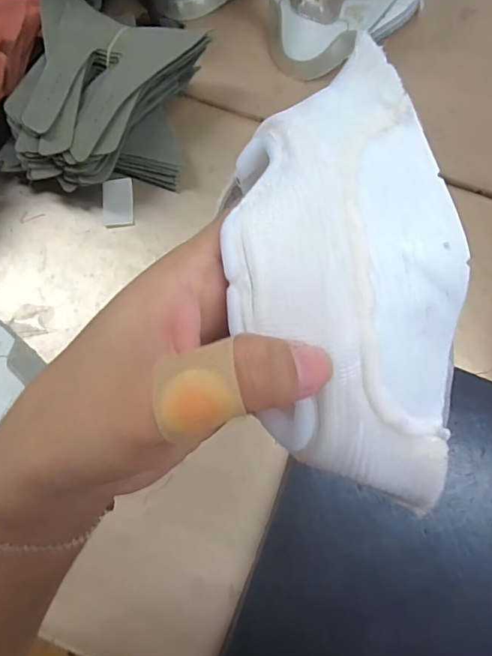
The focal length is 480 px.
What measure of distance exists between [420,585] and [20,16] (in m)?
0.643

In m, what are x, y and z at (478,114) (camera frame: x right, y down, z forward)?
(0.267, -0.245, 0.525)

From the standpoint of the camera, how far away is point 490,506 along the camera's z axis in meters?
0.410

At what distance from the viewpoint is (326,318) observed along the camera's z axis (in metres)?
0.149

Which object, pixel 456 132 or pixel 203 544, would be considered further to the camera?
pixel 456 132

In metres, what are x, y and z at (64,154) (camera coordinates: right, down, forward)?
(-0.170, -0.165, 0.449)

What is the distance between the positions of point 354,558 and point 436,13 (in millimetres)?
624

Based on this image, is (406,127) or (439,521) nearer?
(406,127)

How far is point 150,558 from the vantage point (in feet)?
1.390

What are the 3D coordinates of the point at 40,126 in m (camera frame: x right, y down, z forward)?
(-0.192, -0.190, 0.445)

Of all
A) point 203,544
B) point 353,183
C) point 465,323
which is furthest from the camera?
point 465,323

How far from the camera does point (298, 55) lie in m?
0.532

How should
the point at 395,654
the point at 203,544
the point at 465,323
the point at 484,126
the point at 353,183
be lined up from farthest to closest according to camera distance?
the point at 484,126, the point at 465,323, the point at 203,544, the point at 395,654, the point at 353,183

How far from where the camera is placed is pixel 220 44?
575 millimetres

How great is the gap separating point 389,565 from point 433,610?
4.4 cm

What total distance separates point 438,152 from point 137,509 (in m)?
0.471

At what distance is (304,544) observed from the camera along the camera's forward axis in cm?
40.0

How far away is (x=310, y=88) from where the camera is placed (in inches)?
21.68

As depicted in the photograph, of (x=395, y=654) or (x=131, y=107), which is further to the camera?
(x=131, y=107)

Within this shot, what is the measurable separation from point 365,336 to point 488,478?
33.6 centimetres

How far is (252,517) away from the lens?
425 mm

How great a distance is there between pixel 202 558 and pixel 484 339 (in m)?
0.327

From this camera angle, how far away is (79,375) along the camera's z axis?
14.5cm
